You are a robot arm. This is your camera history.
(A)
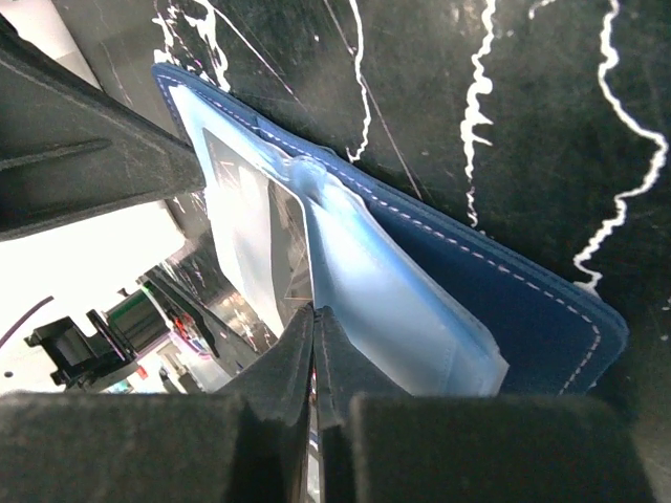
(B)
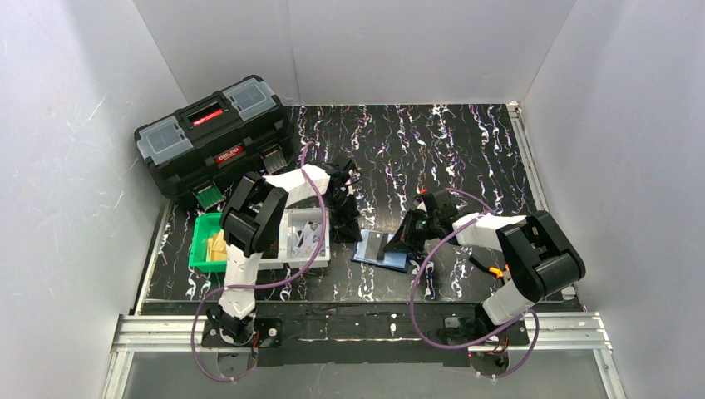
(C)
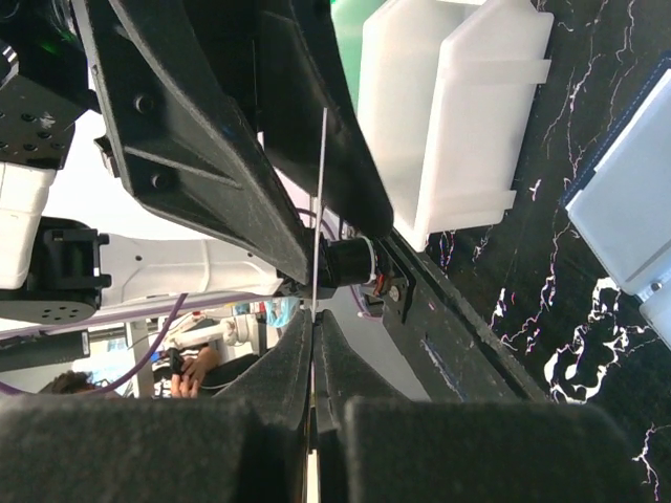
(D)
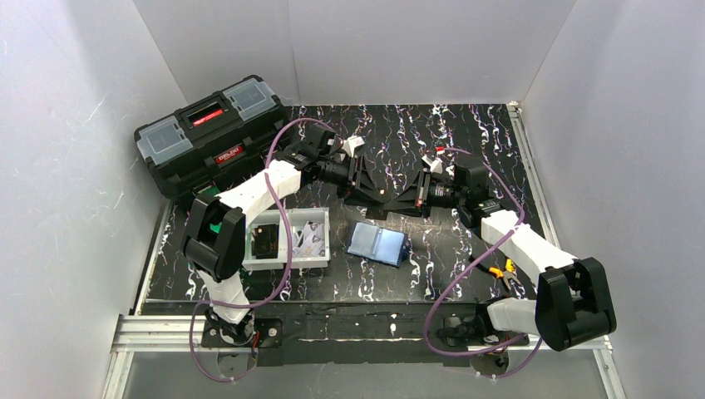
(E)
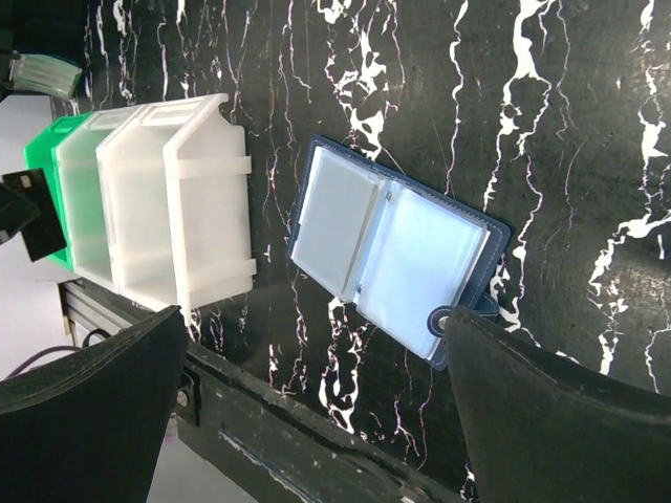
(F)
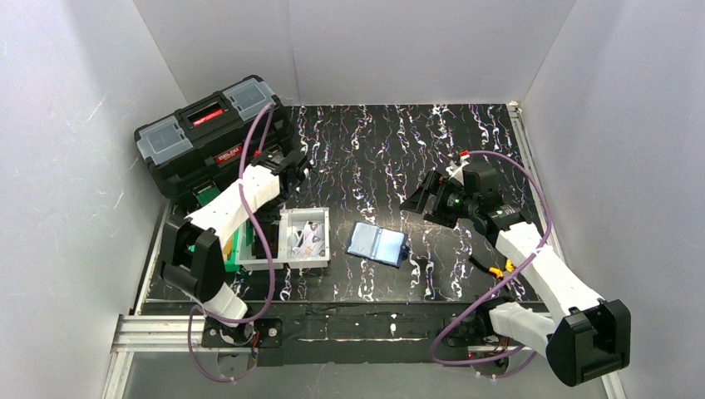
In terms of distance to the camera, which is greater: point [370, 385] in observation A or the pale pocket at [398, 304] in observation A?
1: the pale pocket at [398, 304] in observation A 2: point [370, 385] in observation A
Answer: 1
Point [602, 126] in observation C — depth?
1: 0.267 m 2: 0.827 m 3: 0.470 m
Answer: 1
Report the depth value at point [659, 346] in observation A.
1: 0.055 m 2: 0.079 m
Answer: 2
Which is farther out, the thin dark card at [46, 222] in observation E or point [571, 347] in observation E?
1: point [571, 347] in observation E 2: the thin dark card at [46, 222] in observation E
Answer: 2
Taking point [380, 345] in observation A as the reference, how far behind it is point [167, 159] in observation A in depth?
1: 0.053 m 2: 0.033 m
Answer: 2
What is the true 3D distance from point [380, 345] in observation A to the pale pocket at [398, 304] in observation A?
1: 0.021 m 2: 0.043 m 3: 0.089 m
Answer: 1
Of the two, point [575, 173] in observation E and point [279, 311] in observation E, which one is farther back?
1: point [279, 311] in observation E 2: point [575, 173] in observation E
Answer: 1
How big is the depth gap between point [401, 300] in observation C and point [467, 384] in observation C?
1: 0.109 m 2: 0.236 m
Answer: 1
